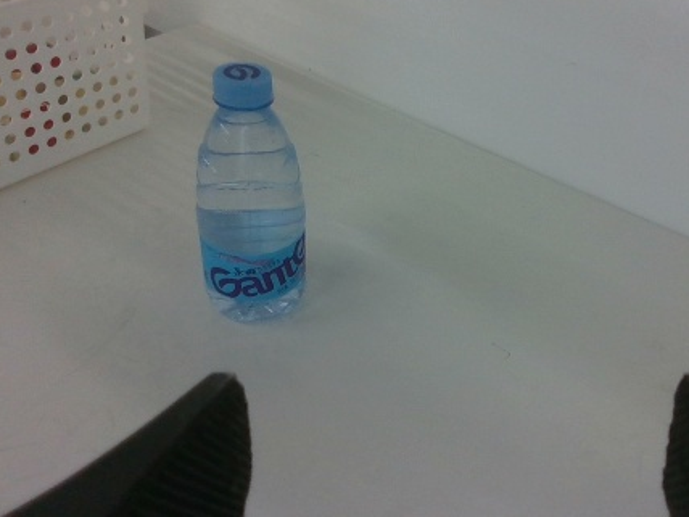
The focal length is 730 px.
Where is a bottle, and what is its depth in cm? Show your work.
Position in the image: (251, 216)
Opposite edges: (197, 192), (301, 192)
Size in the image = 301 - 197 = 104 px
Physical size ≈ 5.9 cm
Distance from the camera = focal length · physical size / size in the image = 730 · 5.9 / 104 = 41.4 cm
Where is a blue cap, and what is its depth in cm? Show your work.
Position in the image: (243, 92)
Opposite edges: (213, 86), (271, 86)
Size in the image = 271 - 213 = 58 px
Physical size ≈ 3.0 cm
Distance from the camera = focal length · physical size / size in the image = 730 · 3.0 / 58 = 37.8 cm
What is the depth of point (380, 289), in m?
0.519
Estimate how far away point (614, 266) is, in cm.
56.5
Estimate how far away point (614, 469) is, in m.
0.415
